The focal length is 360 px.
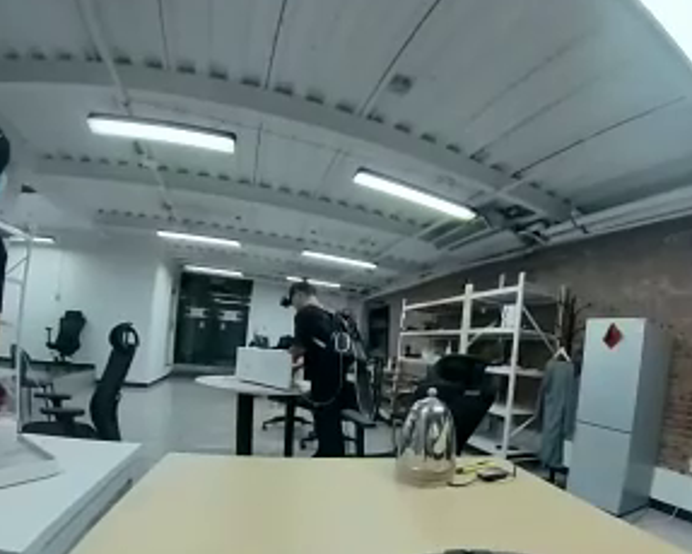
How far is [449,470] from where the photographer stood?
76.1 cm

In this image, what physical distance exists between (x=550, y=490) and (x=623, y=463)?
184.5cm

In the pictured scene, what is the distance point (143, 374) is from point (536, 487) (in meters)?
6.25

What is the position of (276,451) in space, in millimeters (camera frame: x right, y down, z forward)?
(-730, 1593, 3254)

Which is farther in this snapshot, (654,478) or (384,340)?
(384,340)

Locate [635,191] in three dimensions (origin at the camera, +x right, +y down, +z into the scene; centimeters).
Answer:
(257.2, -97.4, 277.0)

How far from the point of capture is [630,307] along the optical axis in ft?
8.43

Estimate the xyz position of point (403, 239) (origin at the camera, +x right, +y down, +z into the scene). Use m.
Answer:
(0.802, -0.546, 5.283)

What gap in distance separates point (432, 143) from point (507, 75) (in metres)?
0.97

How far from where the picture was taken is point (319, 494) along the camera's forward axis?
26.99 inches

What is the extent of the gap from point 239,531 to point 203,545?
71mm

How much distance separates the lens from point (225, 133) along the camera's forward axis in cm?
283.6

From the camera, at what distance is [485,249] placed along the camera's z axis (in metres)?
4.60

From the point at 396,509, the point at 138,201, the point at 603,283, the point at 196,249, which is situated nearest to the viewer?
the point at 396,509

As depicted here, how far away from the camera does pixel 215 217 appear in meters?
5.54

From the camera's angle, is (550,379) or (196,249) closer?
(550,379)

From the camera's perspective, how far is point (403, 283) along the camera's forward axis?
225.84 inches

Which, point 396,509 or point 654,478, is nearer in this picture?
point 396,509

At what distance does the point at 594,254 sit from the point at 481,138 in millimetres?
1615

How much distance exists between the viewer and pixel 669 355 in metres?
2.04

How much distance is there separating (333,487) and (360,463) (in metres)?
0.20

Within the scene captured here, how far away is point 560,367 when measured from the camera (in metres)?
2.59

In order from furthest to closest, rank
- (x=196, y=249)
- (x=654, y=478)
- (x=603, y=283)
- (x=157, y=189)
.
(x=196, y=249)
(x=157, y=189)
(x=603, y=283)
(x=654, y=478)
